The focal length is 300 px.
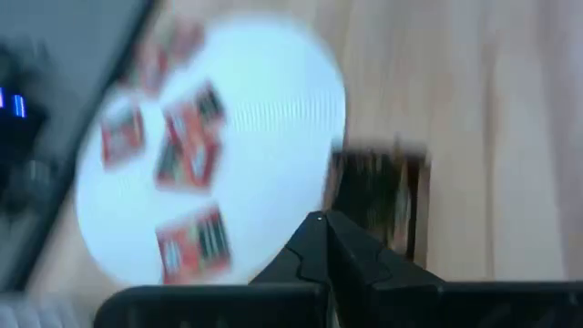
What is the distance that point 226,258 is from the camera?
0.279 metres

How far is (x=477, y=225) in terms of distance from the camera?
0.225m

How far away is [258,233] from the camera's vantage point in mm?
277

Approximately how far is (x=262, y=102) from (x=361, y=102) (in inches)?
4.33

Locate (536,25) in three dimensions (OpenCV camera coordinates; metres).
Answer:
(0.225, -0.132, 0.271)

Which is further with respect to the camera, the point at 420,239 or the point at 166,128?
the point at 166,128

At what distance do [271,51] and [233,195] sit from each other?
184mm

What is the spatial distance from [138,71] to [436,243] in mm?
443

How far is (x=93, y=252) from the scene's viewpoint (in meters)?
0.330

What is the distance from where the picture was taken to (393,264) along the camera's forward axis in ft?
0.212

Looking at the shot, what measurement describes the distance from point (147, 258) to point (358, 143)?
0.806 feet

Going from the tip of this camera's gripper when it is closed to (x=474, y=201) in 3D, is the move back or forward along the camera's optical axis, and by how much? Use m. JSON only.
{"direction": "forward", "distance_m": 0.122}

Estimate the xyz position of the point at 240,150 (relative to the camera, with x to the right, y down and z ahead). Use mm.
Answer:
(-57, -18, 319)

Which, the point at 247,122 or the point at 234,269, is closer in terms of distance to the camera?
the point at 234,269

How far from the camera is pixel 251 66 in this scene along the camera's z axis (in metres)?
0.362

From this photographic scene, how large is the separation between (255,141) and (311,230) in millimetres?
240

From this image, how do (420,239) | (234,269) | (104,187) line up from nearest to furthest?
1. (420,239)
2. (234,269)
3. (104,187)

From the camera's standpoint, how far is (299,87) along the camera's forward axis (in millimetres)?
327

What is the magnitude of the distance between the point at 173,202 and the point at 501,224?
30.6cm

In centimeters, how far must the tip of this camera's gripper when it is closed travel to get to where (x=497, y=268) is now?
17.9

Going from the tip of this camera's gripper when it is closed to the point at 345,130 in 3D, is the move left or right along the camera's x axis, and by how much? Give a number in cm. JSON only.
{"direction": "right", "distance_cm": 4.1}

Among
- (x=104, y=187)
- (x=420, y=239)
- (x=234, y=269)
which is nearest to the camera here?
(x=420, y=239)

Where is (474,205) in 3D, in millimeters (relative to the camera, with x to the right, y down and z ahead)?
(142, 30, 231)

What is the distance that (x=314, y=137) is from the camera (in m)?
0.297

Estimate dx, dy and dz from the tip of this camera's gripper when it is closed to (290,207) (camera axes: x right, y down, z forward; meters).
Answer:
(-0.014, 0.018, 0.168)

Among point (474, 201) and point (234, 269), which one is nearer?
point (474, 201)

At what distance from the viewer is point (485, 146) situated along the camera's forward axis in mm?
245
